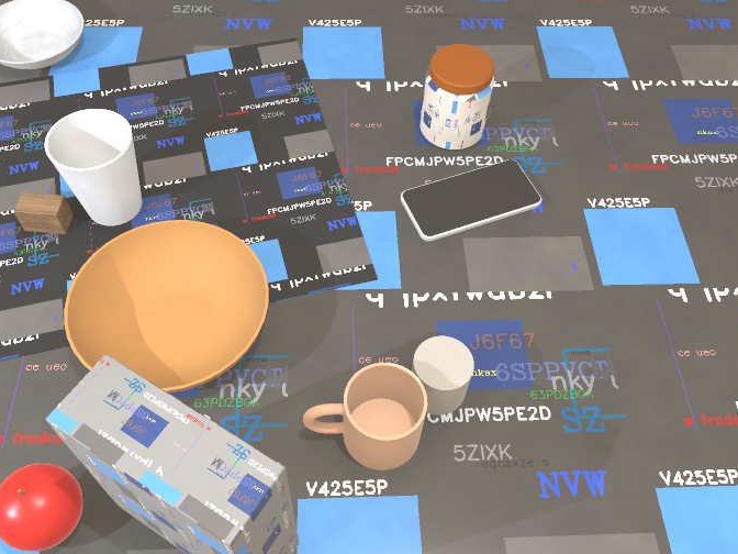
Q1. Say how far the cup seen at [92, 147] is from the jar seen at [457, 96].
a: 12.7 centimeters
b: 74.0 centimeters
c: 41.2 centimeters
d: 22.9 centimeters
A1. c

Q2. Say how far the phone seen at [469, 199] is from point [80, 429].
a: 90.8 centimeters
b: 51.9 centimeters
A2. b

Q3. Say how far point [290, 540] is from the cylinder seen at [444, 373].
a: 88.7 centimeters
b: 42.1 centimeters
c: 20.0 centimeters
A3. c

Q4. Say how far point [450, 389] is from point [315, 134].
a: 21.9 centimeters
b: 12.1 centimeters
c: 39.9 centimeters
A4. c

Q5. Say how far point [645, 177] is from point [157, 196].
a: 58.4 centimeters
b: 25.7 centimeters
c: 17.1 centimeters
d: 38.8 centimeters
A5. a

